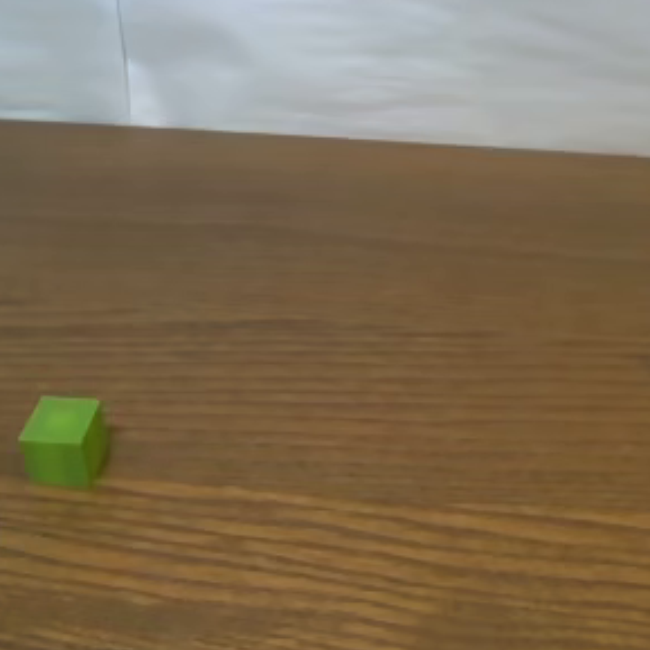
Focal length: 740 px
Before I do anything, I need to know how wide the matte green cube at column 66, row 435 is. To grasp the matte green cube at column 66, row 435, the gripper must open about 3.6 centimeters.
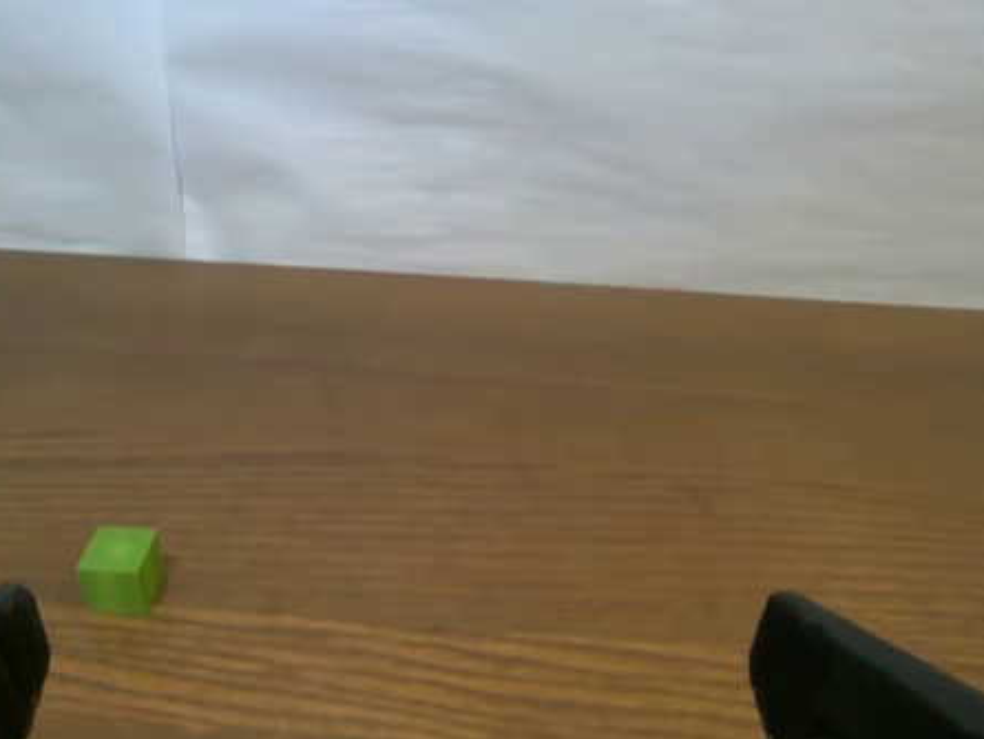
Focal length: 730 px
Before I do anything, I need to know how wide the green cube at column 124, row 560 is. To grasp the green cube at column 124, row 560, the gripper must open about 3.7 centimeters.
